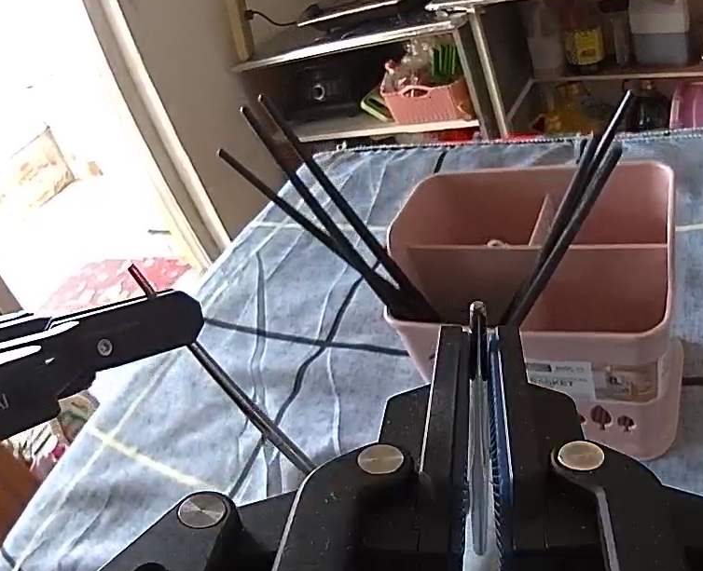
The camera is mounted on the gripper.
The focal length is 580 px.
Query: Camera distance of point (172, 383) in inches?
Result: 20.0 inches.
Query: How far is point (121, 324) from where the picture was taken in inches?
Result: 6.8 inches.
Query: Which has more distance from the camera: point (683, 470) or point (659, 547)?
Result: Point (683, 470).
